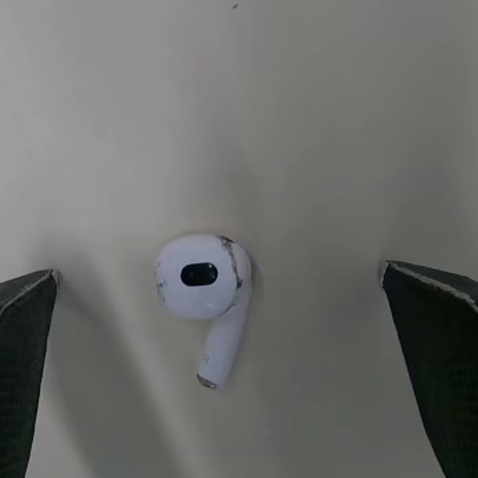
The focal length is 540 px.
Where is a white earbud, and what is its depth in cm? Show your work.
Location: (201, 270)
Edges: (171, 311), (247, 311)
Span in pixels = 247 - 171 = 76 px
Physical span: about 1.4 cm
Distance = focal length * physical span / span in pixels = 540 * 1.4 / 76 = 9.9 cm
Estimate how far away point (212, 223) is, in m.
0.097
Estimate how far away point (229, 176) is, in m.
0.095
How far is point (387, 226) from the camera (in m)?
0.098
